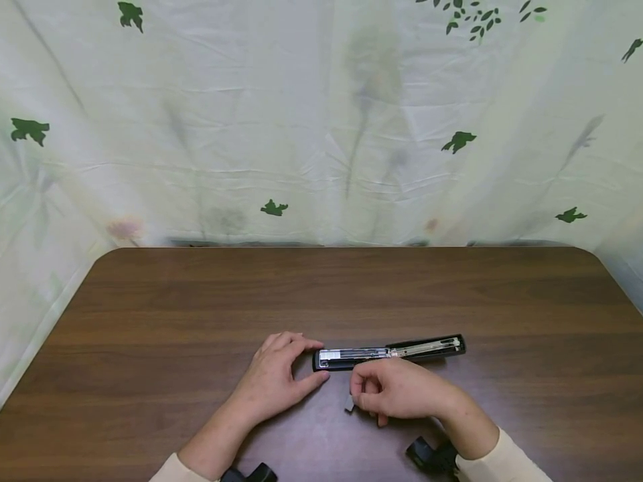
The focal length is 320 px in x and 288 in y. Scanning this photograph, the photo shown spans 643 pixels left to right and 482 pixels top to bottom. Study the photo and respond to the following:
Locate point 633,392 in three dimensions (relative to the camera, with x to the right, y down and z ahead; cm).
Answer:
(46.2, 25.1, 43.4)

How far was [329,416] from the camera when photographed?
1.453 ft

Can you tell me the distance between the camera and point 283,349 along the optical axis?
0.46 m

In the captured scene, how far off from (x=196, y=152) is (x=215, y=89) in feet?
0.40

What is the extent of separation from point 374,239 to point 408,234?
0.07 meters

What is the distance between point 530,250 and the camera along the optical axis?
65.1cm

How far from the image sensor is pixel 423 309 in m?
0.55

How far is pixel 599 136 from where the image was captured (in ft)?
1.53

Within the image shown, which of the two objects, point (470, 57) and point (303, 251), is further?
point (303, 251)

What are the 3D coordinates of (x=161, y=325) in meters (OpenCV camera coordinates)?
(-0.256, 0.151, 0.544)

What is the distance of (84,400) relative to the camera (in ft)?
1.54

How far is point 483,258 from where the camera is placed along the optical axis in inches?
24.82

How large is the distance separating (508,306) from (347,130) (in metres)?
0.44

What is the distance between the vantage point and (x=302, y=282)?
0.59 meters

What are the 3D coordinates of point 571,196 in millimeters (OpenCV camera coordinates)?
(470, -94, 563)

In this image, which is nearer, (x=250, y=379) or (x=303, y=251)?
(x=250, y=379)

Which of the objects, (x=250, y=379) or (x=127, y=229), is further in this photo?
(x=127, y=229)

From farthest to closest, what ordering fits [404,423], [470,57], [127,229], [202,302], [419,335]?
[127,229] → [202,302] → [419,335] → [404,423] → [470,57]

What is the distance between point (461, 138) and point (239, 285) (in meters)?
0.47

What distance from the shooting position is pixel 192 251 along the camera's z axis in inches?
25.72

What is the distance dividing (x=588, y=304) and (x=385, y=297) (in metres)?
0.38

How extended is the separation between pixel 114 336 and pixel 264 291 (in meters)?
0.23

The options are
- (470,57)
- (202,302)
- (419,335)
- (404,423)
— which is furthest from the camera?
(202,302)
